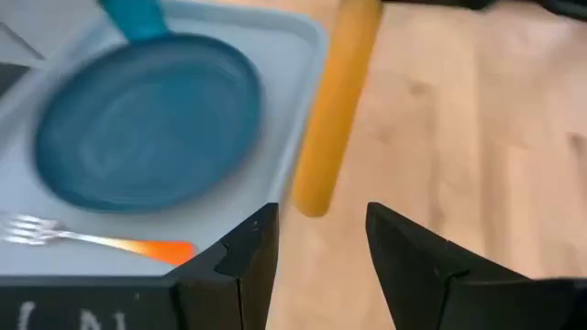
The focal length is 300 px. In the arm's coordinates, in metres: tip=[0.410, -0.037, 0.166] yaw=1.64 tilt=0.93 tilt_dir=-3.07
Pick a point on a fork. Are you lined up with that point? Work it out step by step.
Fork: at (31, 230)
Where the gripper would land if lowered vertically: (312, 300)
Gap right in the picture ≈ -0.271 m
Gap up in the picture ≈ 0.064 m
Picture right, in the arm's axes = (cos(yaw), sin(yaw)) = (cos(1.64), sin(1.64)) = (-0.069, 0.998)
Picture up, in the arm's axes = (-sin(yaw), cos(yaw)) = (-0.998, -0.069)
Move = gap right × picture right + gap up × picture up = -0.271 × (-0.069, 0.998) + 0.064 × (-0.998, -0.069) = (-0.045, -0.275) m
New position = tip + move = (0.410, -0.037) + (-0.045, -0.275) = (0.365, -0.312) m
Distance to move = √((-0.045)² + (-0.275)²) = 0.279 m
Lined up (within 0.02 m)? 0.279 ≥ 0.02, so no
